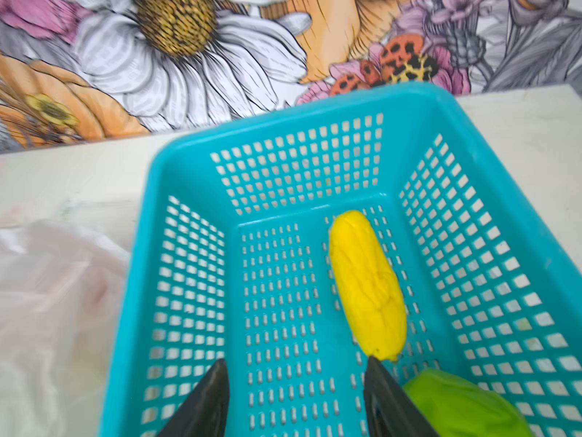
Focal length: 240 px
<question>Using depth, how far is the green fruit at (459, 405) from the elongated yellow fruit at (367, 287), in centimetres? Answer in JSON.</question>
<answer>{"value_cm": 8.4}</answer>
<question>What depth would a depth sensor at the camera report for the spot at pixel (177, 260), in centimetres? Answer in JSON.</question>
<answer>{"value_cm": 21.0}</answer>
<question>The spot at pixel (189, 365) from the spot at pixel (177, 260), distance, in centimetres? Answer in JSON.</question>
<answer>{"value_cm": 7.8}</answer>
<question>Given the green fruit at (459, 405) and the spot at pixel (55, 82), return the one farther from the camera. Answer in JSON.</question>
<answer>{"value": "spot at pixel (55, 82)"}</answer>
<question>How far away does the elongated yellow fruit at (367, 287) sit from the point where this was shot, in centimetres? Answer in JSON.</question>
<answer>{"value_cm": 19.2}</answer>
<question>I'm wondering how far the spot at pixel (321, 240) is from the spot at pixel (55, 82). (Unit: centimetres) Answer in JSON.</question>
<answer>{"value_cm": 45.5}</answer>
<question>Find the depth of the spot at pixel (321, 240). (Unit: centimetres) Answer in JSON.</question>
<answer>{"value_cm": 28.0}</answer>
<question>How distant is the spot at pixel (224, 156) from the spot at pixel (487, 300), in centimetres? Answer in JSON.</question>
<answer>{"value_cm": 25.1}</answer>
